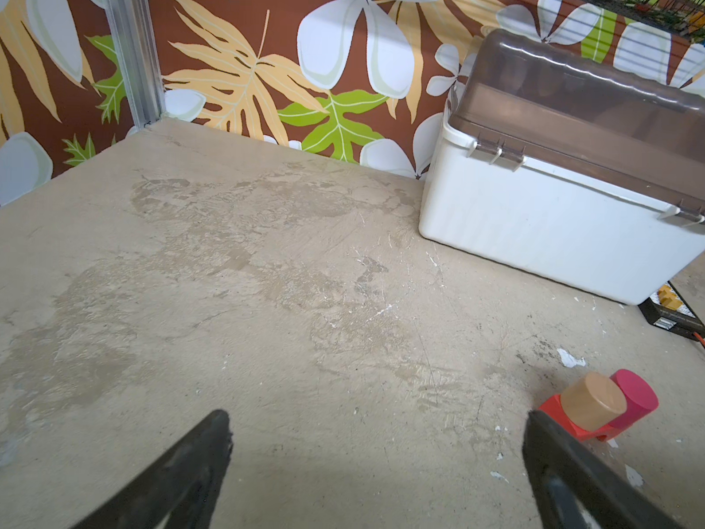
Fill the blank with left or right so the sentence is correct for the camera view: 'The gripper is not to the ___ of the pink cylinder seen at (640, 394).'
A. left
B. right
=> B.
Suppose a hand presses on the camera-view right side of the pink cylinder seen at (640, 394) and shoves it sideways; will the pink cylinder seen at (640, 394) go toward the gripper or away from the gripper?
A. toward the gripper
B. away from the gripper
=> A.
